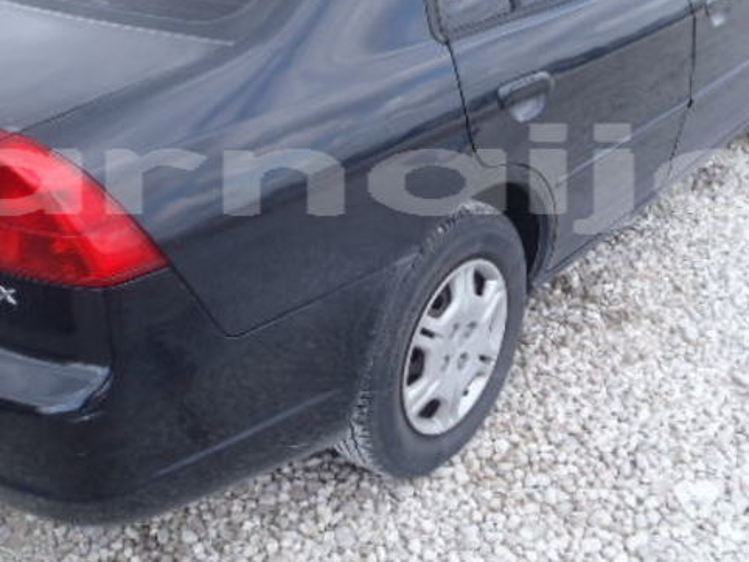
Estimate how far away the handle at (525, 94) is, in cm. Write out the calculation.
Endpoints: (499, 106), (554, 81)
Physical size ≈ 12.2 cm
Size in the image = √((554 − 499)² + (106 − 81)²) = 60 px
Focal length ≈ 1010 px
Distance = focal length × physical size ÷ size in the image = 1010 × 12.2 ÷ 60 = 205.4 cm
